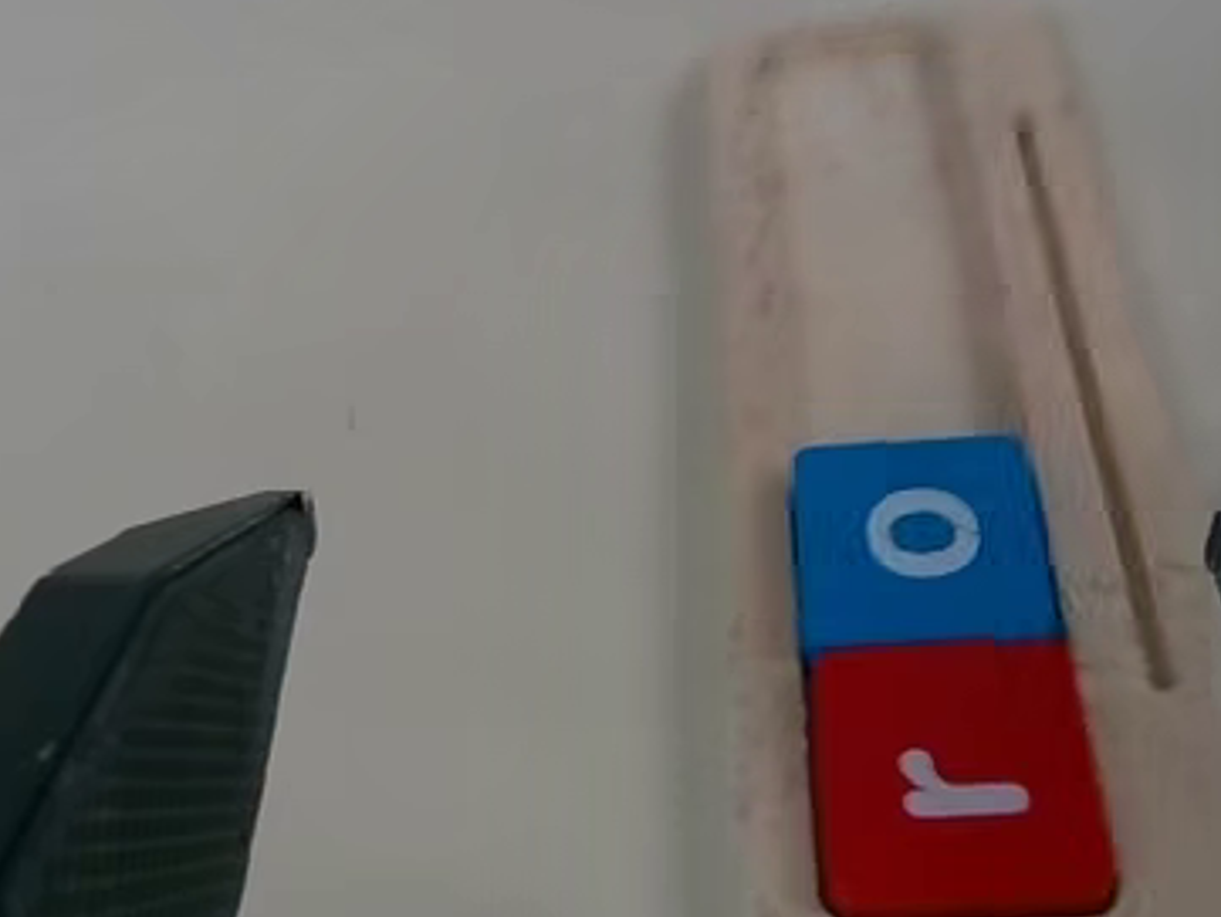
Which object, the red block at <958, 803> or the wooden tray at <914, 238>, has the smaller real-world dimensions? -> the red block
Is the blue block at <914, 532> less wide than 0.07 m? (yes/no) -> yes
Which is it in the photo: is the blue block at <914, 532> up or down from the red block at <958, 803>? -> up
